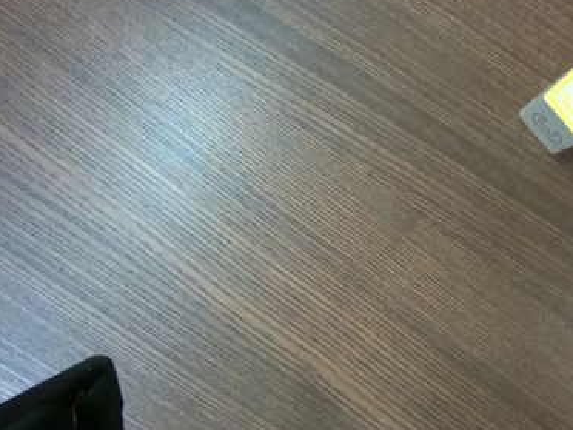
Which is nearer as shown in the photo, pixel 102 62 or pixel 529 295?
pixel 529 295

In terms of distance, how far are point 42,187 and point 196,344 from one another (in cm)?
10.7

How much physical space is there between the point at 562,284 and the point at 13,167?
28.3 cm

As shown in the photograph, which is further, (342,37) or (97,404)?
(342,37)

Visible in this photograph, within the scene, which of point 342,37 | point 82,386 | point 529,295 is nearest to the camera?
point 82,386

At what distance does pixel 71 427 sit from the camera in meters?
0.088

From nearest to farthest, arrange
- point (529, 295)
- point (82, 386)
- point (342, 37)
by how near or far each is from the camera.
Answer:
1. point (82, 386)
2. point (529, 295)
3. point (342, 37)

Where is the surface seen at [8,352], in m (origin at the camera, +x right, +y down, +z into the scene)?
(-0.127, 0.064, 0.255)

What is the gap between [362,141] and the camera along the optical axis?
0.258 meters

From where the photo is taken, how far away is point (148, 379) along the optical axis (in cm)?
25.1

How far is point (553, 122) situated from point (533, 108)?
1.4cm

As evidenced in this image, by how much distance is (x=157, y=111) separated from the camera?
0.870 feet

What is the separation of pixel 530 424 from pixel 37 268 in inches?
9.98

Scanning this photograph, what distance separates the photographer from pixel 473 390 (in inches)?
9.48

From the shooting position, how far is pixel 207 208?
258 millimetres

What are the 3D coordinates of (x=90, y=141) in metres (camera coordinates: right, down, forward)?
(-0.095, -0.037, 0.265)

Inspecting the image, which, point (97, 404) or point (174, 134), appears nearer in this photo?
point (97, 404)

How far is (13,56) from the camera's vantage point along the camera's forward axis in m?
0.272

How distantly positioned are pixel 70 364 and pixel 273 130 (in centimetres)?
14.7

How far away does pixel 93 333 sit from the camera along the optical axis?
254mm

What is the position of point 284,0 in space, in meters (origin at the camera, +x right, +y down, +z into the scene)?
(0.000, -0.114, 0.268)

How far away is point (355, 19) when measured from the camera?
265 mm

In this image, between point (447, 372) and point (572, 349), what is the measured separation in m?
0.068
